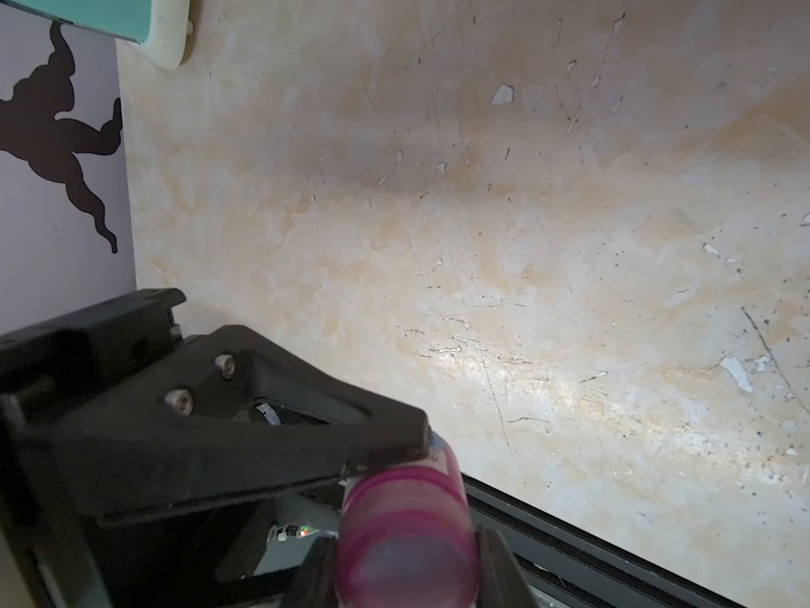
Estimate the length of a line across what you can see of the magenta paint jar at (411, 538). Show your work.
True size ≈ 3.1 cm
Opposite edges: (337, 554), (472, 526)
Size in pixels = √((472 - 337)² + (554 - 526)²) = 138 px
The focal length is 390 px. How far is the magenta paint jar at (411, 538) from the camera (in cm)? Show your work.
Depth = focal length × true size / size in pixels = 390 × 3.1 / 138 = 8.8 cm
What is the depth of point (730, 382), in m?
0.221
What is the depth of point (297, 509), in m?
0.138
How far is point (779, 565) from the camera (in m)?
0.228
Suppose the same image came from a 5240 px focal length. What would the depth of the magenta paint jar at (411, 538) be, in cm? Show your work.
Depth = focal length × true size / size in pixels = 5240 × 3.1 / 138 = 117.7 cm
